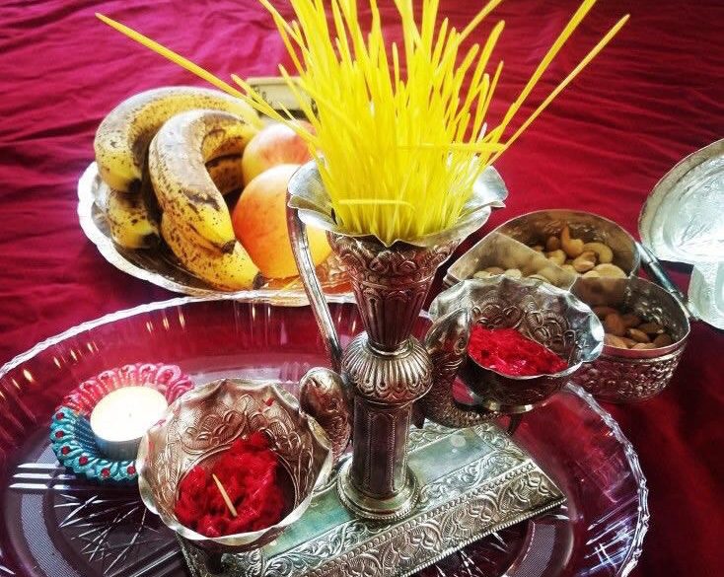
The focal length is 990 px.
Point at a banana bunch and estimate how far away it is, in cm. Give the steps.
Pixel: (201, 193)
Endpoints: (189, 112), (215, 286)
Apparent size = √((215 − 189)² + (286 − 112)²) = 176 px
True size ≈ 11.6 cm
Distance from the camera = focal length × true size ÷ apparent size = 990 × 11.6 ÷ 176 = 65.2 cm
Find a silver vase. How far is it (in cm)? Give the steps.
Pixel: (385, 336)
Endpoints: (314, 165), (379, 517)
Apparent size = √((379 − 314)² + (517 − 165)²) = 358 px
True size ≈ 17.2 cm
Distance from the camera = focal length × true size ÷ apparent size = 990 × 17.2 ÷ 358 = 47.6 cm
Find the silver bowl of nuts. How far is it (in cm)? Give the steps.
Pixel: (551, 250)
Endpoints: (449, 269), (634, 244)
Apparent size = √((634 − 449)² + (269 − 244)²) = 187 px
True size ≈ 12.9 cm
Distance from the camera = focal length × true size ÷ apparent size = 990 × 12.9 ÷ 187 = 68.3 cm
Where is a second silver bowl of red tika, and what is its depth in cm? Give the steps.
Pixel: (521, 339)
Endpoints: (430, 312), (594, 359)
Apparent size = √((594 − 430)² + (359 − 312)²) = 171 px
True size ≈ 9.1 cm
Distance from the camera = focal length × true size ÷ apparent size = 990 × 9.1 ÷ 171 = 52.7 cm
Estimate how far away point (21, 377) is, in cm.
59.2
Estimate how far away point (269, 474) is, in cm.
49.0
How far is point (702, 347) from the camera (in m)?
0.657
